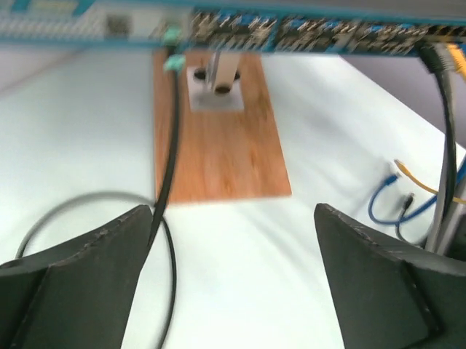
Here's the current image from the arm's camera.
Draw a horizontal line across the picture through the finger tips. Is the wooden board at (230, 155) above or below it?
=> above
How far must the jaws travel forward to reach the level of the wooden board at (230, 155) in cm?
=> 25.2
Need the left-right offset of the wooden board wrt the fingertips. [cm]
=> left: 0.6
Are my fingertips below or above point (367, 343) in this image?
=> above
